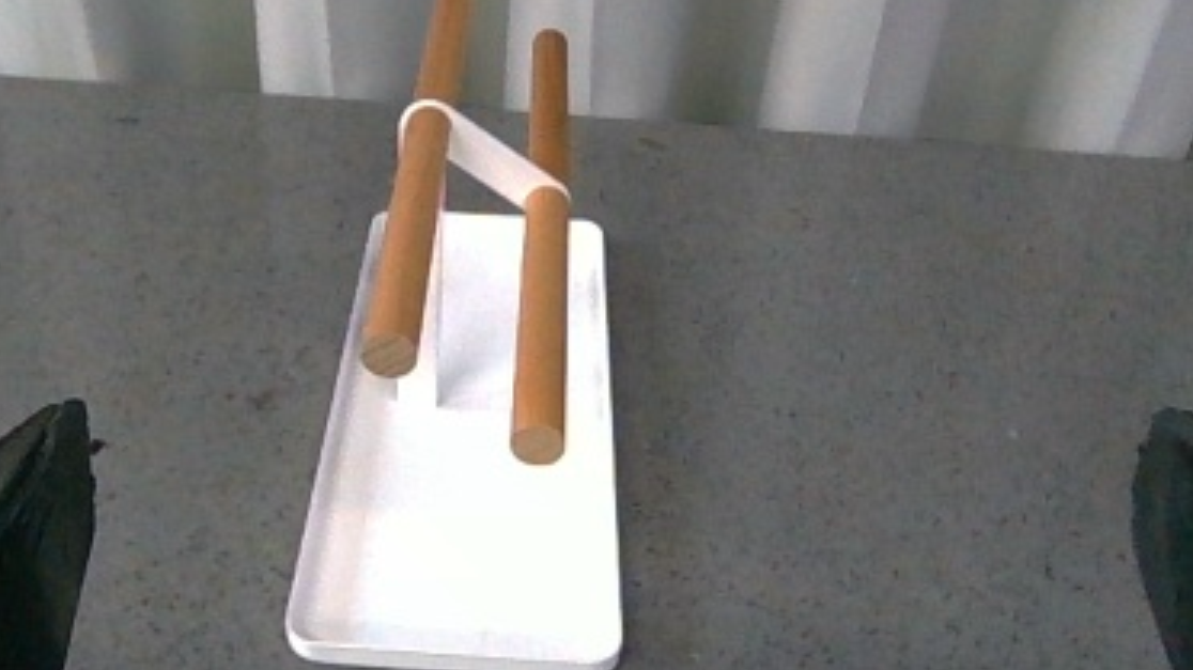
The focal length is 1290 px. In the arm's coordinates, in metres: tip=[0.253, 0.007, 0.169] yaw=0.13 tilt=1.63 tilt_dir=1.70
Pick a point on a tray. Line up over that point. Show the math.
Tray: pixel (456, 524)
Where the gripper would land: below the picture
Error right in the picture ~ -0.011 m
Error up in the picture ~ 0.273 m
Picture right, in the arm's axes = (cos(yaw), sin(yaw)) = (cos(0.13), sin(0.13)) = (0.992, 0.130)
Picture up, in the arm's axes = (-sin(yaw), cos(yaw)) = (-0.130, 0.992)
Move = error right * picture right + error up * picture up = -0.011 * (0.992, 0.130) + 0.273 * (-0.130, 0.992) = (-0.046, 0.269) m
New position = tip + move = (0.253, 0.007) + (-0.046, 0.269) = (0.207, 0.276) m
Length of the move = sqrt((-0.046)**2 + 0.269**2) = 0.273 m
Already lined up (within 0.02 m)? 0.273 >= 0.02, so no
